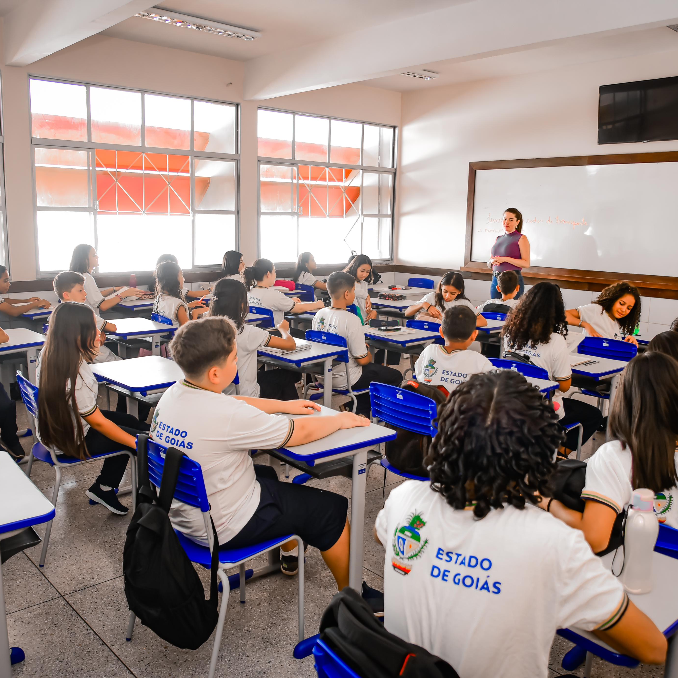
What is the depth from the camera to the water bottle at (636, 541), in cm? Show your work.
Edge pixels: (647, 488), (634, 593)
True size parallel to the image plane ≈ 23.6 cm
Size in pixels = √((647 - 634)² + (593 - 488)²) = 106 px
Focal length ≈ 610 px
Depth = focal length × true size / size in pixels = 610 × 23.6 / 106 = 135.8 cm
